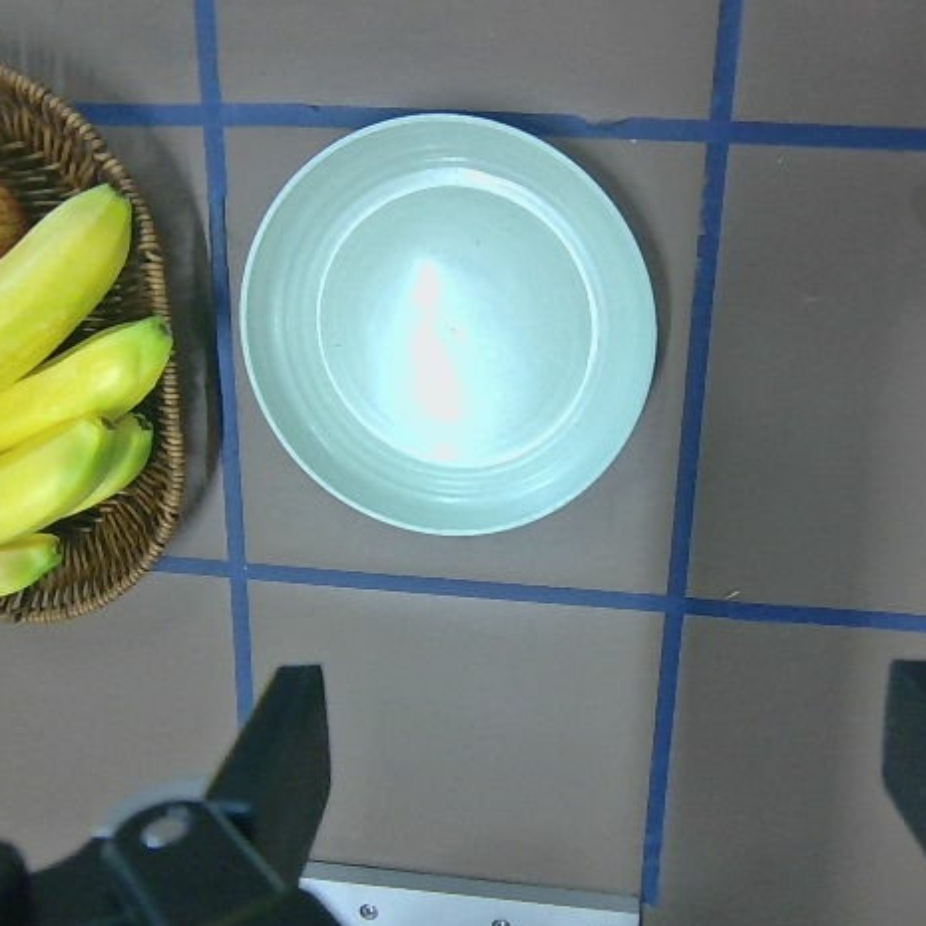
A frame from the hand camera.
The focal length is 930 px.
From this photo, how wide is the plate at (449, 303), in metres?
0.195 metres

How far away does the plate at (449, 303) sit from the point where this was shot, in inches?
17.6 inches

